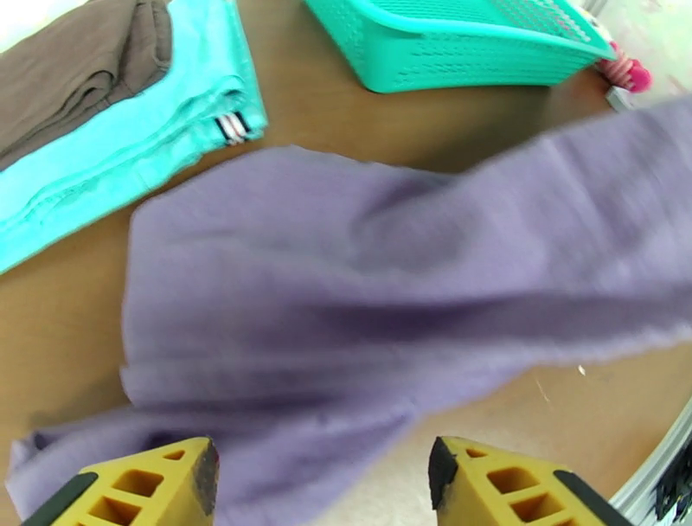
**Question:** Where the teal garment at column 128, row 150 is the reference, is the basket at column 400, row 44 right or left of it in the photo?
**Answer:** Right

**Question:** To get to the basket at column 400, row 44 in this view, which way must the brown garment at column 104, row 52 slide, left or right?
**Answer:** Right

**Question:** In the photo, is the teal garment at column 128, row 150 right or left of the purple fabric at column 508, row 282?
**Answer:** Left

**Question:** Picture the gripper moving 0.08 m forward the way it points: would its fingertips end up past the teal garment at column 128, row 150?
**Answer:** No

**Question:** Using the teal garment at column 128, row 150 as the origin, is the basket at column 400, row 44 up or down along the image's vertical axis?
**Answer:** Up

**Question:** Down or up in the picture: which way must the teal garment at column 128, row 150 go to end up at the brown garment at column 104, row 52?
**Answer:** Up

